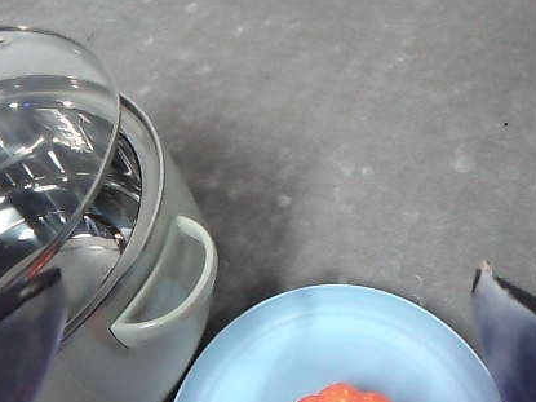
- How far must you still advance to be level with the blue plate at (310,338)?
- 209 mm
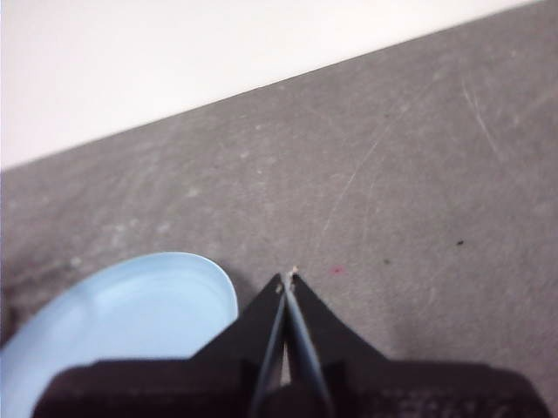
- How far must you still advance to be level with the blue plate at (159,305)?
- 158 mm
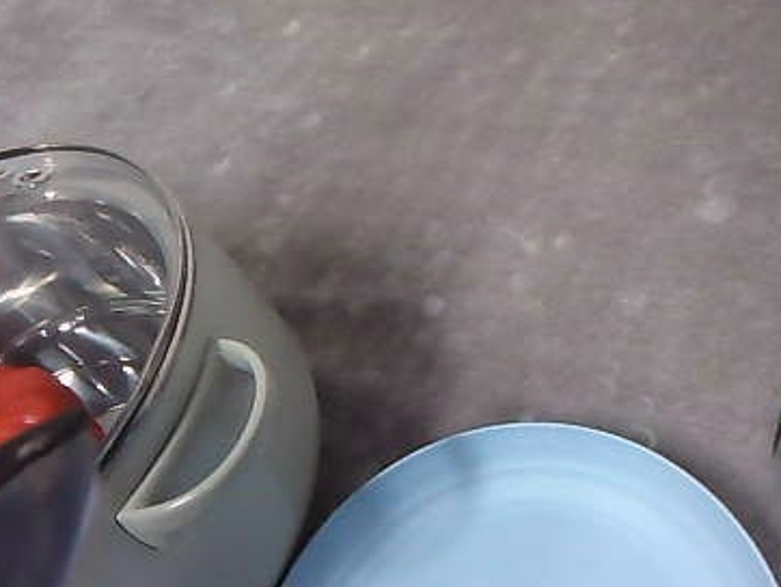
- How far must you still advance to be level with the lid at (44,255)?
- 316 mm
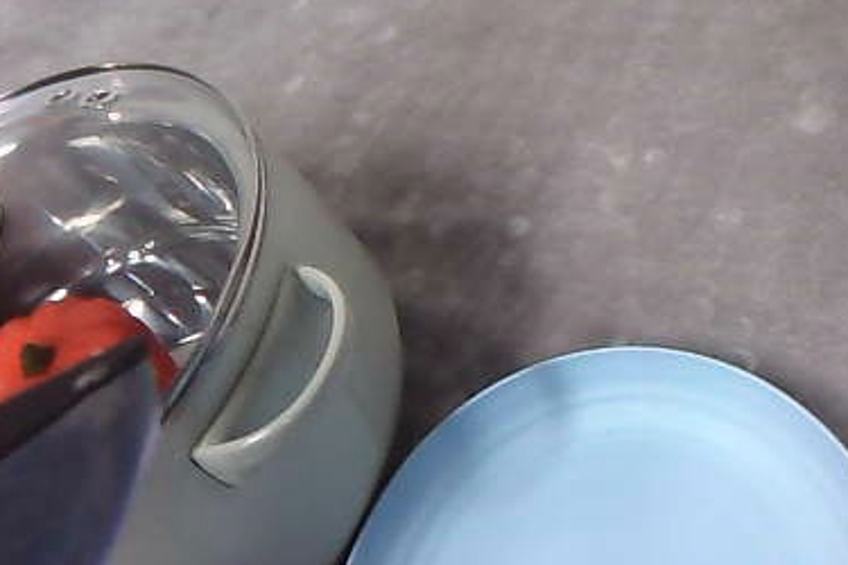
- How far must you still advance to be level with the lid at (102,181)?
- 316 mm
